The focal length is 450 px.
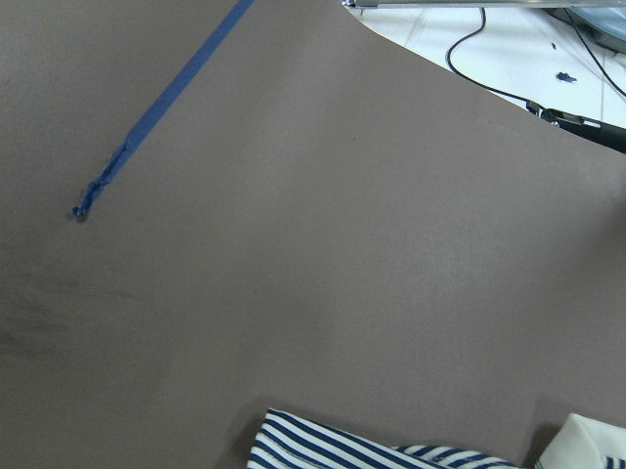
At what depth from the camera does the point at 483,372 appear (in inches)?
10.47

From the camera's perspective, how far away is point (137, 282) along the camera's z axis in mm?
237

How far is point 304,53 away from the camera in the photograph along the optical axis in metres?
0.343

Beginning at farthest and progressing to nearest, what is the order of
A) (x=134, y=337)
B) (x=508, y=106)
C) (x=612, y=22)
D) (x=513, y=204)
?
(x=612, y=22) → (x=508, y=106) → (x=513, y=204) → (x=134, y=337)

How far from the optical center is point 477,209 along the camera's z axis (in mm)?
320

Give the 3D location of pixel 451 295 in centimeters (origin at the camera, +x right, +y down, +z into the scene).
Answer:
(8.6, 3.6, 28.3)

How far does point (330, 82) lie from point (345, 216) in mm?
112

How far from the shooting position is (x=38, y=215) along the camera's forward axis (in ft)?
0.782

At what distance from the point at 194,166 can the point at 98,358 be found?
0.120 meters

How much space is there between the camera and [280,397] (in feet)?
0.757

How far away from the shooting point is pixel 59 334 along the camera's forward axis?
0.216m

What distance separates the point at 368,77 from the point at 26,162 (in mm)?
238

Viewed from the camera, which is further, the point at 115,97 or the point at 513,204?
the point at 513,204

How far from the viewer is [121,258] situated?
24.0 centimetres

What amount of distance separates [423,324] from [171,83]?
22.2 cm

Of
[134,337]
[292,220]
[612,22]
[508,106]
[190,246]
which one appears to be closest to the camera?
[134,337]

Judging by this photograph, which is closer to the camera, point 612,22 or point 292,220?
point 292,220

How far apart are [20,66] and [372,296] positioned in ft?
0.834

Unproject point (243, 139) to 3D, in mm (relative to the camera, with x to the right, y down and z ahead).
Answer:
(-45, -63, 294)

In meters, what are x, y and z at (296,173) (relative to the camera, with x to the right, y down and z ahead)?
(-0.011, -0.041, 0.293)

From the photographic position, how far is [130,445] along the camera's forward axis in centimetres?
20.5

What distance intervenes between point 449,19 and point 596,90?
0.728 ft

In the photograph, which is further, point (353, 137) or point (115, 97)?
point (353, 137)
